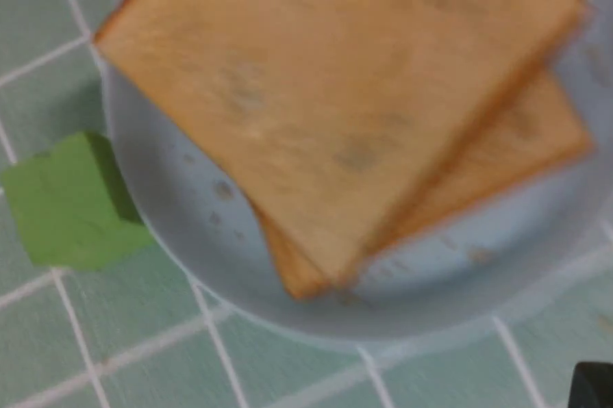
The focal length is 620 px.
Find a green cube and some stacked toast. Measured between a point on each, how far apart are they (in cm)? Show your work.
Green cube: pixel (67, 198), depth ~ 21.2 cm
Stacked toast: pixel (342, 103), depth ~ 19.8 cm
Gap across the image ~ 9.9 cm
Depth gap = 21.2 - 19.8 = 1.4 cm
Total distance = sqrt(gap across the image**2 + depth gap**2) = sqrt(9.9**2 + 1.4**2) = 10.0 cm
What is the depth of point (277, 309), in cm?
21.3
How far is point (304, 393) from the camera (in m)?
0.222
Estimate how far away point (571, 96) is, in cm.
21.6
